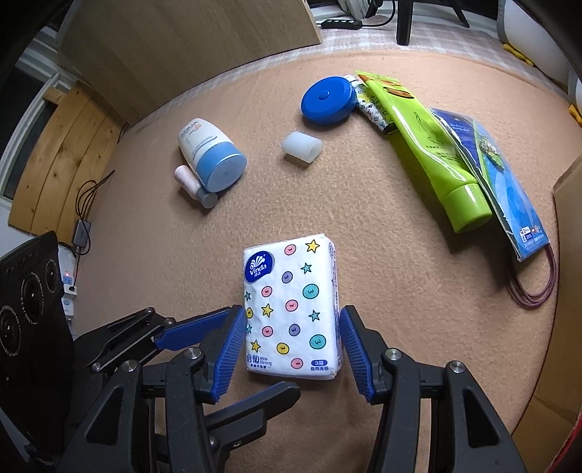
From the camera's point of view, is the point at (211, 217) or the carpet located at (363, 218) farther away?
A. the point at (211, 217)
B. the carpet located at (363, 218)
A.
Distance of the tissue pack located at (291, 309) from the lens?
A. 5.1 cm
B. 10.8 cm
B.
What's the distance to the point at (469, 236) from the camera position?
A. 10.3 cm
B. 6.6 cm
A.
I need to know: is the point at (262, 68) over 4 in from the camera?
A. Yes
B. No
A.
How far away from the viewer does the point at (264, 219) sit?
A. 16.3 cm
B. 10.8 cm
A.
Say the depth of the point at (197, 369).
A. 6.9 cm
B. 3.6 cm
A.
